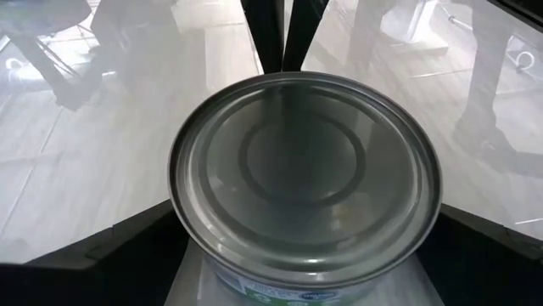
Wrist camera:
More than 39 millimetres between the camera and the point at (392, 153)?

yes

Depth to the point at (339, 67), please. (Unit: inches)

7.2 inches

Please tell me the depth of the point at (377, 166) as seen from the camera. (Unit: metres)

0.084 metres

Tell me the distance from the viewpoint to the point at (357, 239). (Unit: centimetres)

7.2 centimetres

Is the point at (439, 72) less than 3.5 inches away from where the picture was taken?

no

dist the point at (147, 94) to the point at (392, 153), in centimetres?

14.6 centimetres

